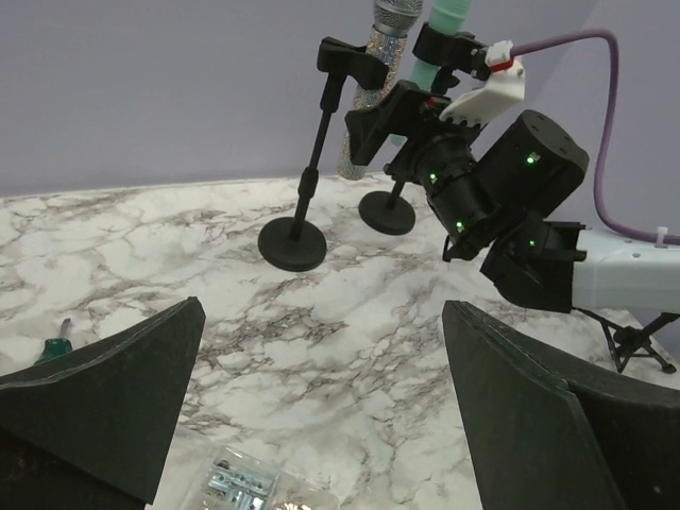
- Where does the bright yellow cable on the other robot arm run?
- The cable is purple, not yellow; it loops down the right side.
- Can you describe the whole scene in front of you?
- A white surface with grey marbling holds two black stands with round bases, and a glittery microphone and a pale green cylindrical object are up near the top. Another robot arm with black joints, small green lights and a purple cable reaches in from the right. A green-handled tool lies at the left, and a clear package of small metal parts is near the bottom.
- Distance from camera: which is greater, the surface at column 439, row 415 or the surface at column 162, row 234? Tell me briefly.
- The surface at column 162, row 234 is more distant.
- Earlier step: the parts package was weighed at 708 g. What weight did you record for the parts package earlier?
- The parts package weighed 708 g.
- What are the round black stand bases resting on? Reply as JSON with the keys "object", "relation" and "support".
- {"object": "round black stand bases", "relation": "on", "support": "marbled tabletop"}
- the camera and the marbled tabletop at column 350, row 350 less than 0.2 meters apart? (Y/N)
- N
